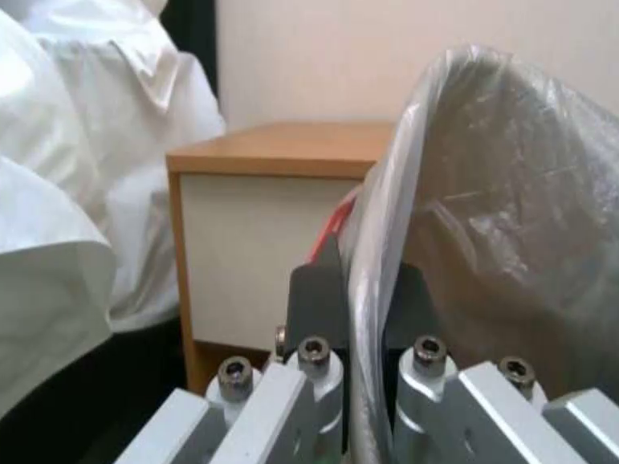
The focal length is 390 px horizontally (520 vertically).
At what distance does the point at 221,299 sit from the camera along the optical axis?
428mm

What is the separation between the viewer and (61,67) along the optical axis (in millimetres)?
393

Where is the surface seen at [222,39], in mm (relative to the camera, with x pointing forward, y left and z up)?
(714, 155, 258)

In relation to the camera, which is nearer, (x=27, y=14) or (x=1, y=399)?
(x=1, y=399)

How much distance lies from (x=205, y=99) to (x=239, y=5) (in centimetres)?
14.5

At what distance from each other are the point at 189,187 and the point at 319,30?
1.208ft

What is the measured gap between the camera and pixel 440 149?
151mm

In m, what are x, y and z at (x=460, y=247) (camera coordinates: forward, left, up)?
(0.167, -0.065, -0.005)

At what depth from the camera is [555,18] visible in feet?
1.893

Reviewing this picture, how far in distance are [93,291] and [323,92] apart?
0.481 meters

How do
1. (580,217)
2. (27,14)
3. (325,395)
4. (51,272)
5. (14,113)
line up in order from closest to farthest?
(325,395) → (580,217) → (14,113) → (51,272) → (27,14)

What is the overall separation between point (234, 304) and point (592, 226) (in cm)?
34.3

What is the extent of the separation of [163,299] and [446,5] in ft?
1.730

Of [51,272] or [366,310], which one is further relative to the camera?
[51,272]

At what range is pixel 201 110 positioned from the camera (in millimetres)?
646

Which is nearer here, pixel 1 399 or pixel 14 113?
pixel 14 113

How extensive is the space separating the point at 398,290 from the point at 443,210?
0.062m

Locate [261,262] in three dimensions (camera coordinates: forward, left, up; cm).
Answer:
(40.6, 4.9, -2.4)

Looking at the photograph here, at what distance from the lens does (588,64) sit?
57.6 cm

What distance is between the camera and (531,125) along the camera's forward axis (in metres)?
0.141

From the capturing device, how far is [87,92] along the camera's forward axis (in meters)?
0.422

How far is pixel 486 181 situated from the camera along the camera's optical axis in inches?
6.11

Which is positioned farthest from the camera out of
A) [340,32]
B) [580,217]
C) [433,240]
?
[340,32]
